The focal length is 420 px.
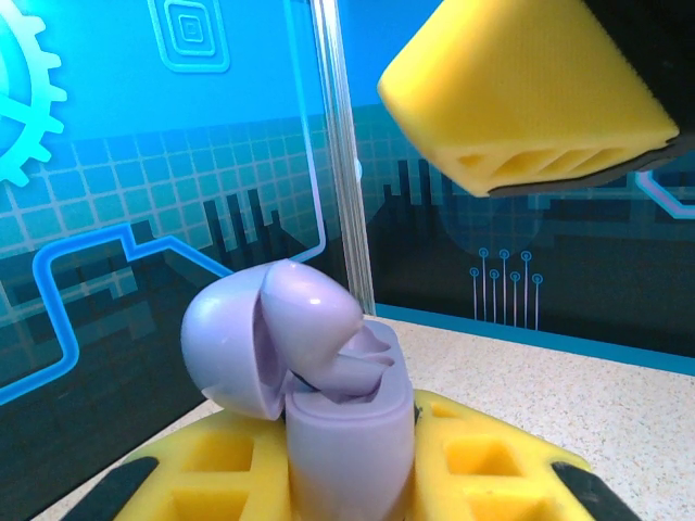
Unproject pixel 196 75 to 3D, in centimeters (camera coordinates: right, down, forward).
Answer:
(-21.9, -26.6, 60.6)

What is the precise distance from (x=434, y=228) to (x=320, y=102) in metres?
0.33

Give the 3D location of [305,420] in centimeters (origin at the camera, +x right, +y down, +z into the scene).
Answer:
(-0.7, 2.5, 6.7)

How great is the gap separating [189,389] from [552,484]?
650 mm

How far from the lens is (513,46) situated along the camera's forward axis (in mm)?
73

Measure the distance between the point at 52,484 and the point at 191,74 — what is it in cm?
55.7

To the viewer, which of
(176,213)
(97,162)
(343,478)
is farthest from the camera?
(176,213)

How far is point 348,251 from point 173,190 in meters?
0.40

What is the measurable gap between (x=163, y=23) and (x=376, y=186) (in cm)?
44.8

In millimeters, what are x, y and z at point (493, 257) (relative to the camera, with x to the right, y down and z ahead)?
(258, -4, 745)

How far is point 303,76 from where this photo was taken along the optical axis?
769 mm

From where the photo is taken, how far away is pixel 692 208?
1.814ft

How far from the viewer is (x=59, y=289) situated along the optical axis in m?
0.49

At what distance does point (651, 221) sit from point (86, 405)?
789 millimetres

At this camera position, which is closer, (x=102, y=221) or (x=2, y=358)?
(x=2, y=358)

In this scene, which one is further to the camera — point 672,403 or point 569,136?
point 672,403

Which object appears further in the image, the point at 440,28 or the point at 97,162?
the point at 97,162

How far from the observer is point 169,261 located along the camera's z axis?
59.7 cm

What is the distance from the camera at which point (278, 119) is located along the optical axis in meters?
0.73

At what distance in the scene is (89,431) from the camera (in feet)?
1.73

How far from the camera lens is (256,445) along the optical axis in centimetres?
7.4

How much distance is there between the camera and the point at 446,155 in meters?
0.07

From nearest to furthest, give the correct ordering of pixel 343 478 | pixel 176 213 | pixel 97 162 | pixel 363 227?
pixel 343 478 → pixel 97 162 → pixel 176 213 → pixel 363 227
